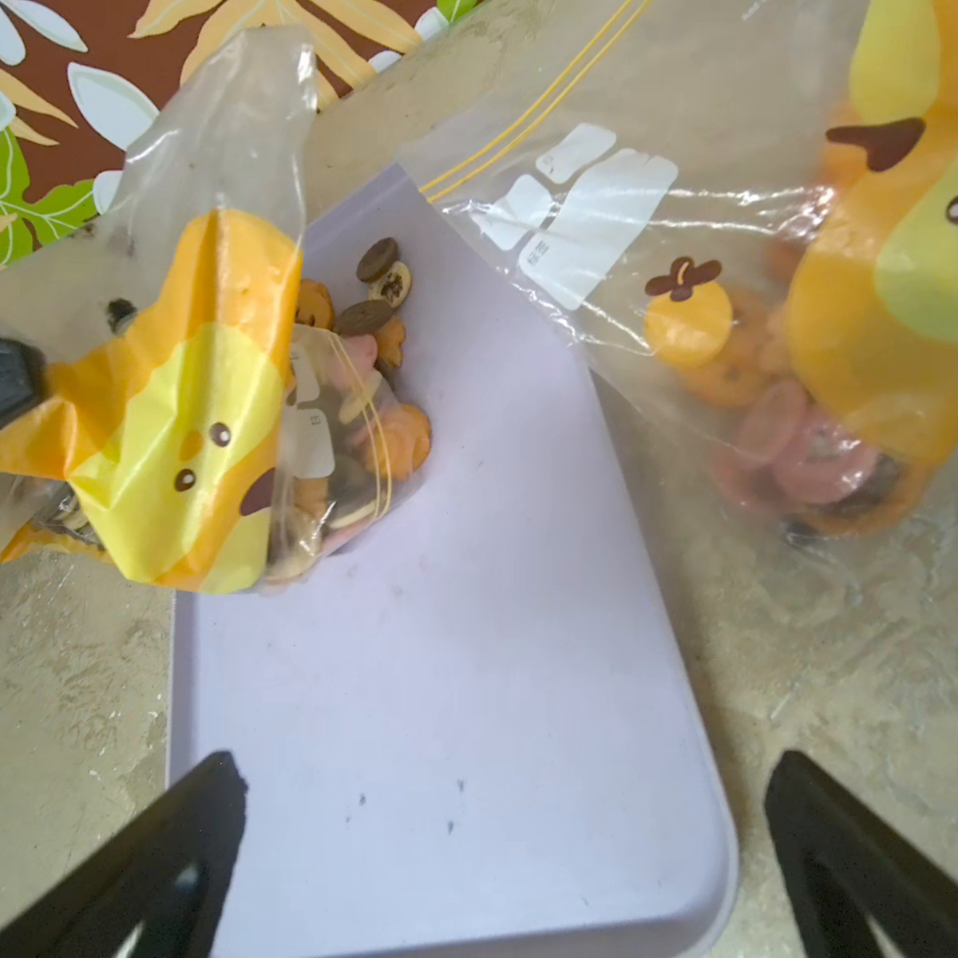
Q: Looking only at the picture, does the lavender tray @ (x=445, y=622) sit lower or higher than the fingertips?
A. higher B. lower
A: A. higher
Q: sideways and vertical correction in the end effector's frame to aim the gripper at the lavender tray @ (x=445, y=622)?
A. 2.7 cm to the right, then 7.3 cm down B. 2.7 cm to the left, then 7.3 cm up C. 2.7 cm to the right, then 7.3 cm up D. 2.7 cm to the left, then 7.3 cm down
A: D. 2.7 cm to the left, then 7.3 cm down
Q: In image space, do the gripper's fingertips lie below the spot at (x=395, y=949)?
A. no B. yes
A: A. no
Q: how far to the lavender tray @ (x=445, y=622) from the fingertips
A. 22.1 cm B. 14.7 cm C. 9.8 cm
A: B. 14.7 cm
